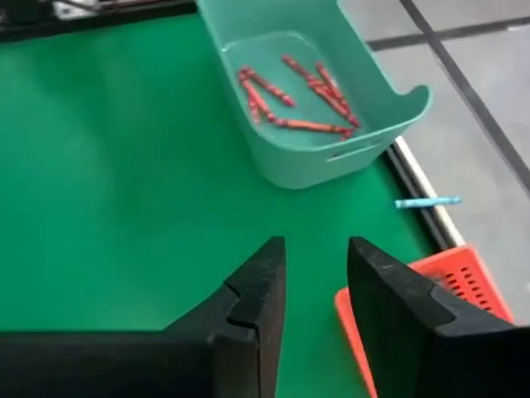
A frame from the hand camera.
In the camera image, which side of the blue crayon at pixel (427, 202) is the gripper on: left or right?
Left.

Is the blue crayon at pixel (427, 202) to the right of the teal tray at pixel (320, 105) or to the left of it, in the image?
Right.

Toward the blue crayon at pixel (427, 202) in the image: is the teal tray at pixel (320, 105) moved up or down?
Down.

